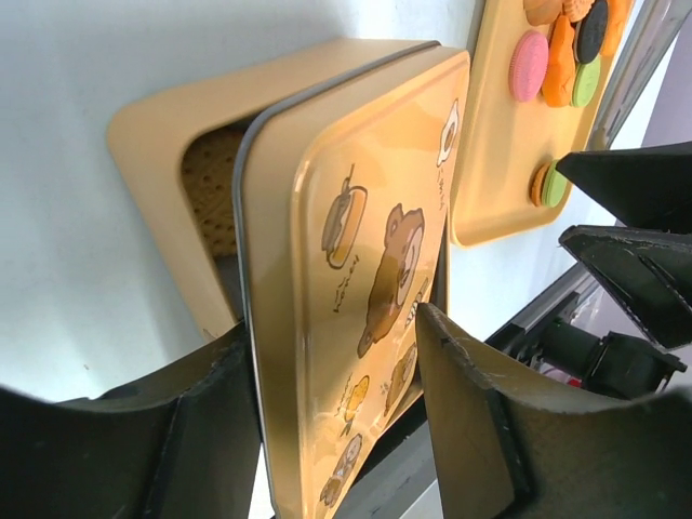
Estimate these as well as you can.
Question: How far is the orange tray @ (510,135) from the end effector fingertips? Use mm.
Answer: around 237 millimeters

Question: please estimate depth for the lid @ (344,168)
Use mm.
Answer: around 94 millimeters

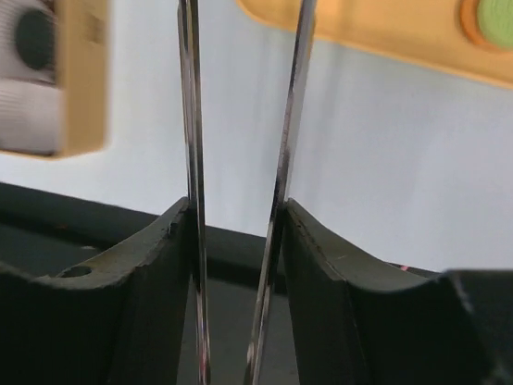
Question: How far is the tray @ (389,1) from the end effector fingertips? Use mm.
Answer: around 167 millimeters

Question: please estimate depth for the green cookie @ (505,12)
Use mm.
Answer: around 193 millimeters

